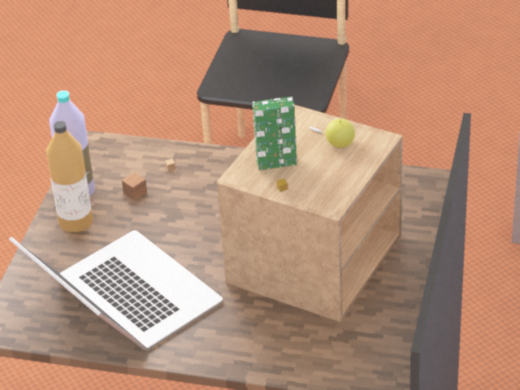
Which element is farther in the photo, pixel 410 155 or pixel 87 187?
pixel 410 155

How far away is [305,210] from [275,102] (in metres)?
0.255

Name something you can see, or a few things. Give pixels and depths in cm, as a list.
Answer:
- laptop (136, 289): 371.7 cm
- cube (134, 186): 397.0 cm

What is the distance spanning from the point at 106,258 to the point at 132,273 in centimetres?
8.8

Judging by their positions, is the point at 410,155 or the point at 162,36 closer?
the point at 410,155

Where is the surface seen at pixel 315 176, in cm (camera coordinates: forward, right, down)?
(353.8, 12.8, -4.2)

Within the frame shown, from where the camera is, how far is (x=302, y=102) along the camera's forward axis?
4985 millimetres

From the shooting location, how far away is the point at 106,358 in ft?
11.685

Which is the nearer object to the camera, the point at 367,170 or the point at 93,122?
the point at 367,170

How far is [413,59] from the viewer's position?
5935 mm

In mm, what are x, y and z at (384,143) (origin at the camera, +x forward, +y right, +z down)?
(3621, 294, -122)

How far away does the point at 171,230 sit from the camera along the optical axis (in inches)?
153.47

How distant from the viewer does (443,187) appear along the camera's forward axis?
397.6 centimetres

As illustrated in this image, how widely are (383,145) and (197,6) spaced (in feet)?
9.255

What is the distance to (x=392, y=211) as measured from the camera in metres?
3.789

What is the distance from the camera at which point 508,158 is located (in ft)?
17.863

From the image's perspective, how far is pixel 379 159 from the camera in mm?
3575

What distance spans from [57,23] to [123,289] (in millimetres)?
2739
